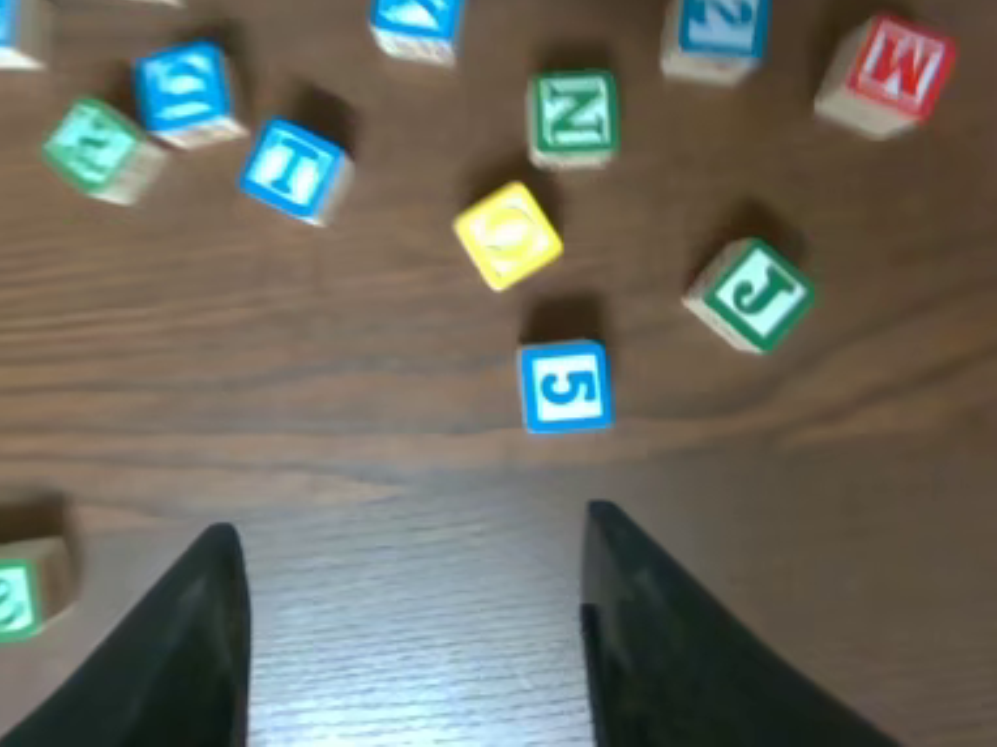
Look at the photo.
Question: How wide is the yellow cube at x=505, y=228 where the fingers would close on it? Tell me briefly.
Answer: Just about 1.2 in.

Question: Planning a pinch grasp on the blue-lettered cube at x=296, y=176: how wide is it? Tell me briefly.
Answer: The blue-lettered cube at x=296, y=176: about 1.4 in.

Question: Looking at the picture, what's the actual width of the block at x=893, y=66? Tell me briefly.
Answer: Just about 1.4 in.

Question: How far away does the block at x=893, y=66 sit from the point where this was shot? Tell me briefly.
Answer: 11.8 in.

